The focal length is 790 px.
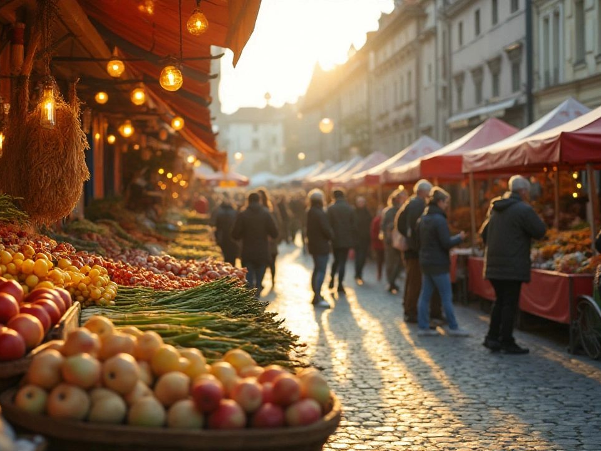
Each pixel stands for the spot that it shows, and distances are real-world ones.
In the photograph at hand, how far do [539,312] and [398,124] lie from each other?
34173mm

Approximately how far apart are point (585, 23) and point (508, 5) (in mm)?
6366

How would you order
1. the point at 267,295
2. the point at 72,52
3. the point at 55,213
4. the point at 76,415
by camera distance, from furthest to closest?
the point at 267,295, the point at 72,52, the point at 55,213, the point at 76,415

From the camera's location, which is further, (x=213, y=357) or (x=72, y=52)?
(x=72, y=52)

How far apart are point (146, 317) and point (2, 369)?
4.09 ft

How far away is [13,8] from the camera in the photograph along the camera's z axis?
7.35 meters

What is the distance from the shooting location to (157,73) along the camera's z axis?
12186mm

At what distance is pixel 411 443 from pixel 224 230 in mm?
10491

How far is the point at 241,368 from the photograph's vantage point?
11.7 feet

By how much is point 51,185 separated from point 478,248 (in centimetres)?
1096

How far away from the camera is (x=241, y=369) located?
3.55 m

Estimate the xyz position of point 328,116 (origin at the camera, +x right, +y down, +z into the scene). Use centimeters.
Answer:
(248, -970, 7085)

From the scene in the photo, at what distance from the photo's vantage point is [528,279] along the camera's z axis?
993cm

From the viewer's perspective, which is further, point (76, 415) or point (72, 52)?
point (72, 52)

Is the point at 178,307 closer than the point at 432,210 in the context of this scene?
Yes

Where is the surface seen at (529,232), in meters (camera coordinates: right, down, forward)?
(2.84, 0.09, 9.92)

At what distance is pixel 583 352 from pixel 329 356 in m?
3.23

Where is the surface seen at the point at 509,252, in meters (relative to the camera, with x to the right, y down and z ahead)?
(2.60, 0.34, 9.93)

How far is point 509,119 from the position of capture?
28259 mm

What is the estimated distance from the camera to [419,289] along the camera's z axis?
40.9 feet

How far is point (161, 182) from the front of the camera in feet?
76.2

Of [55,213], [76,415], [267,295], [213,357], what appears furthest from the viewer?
[267,295]

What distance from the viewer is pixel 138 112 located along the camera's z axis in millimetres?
15221
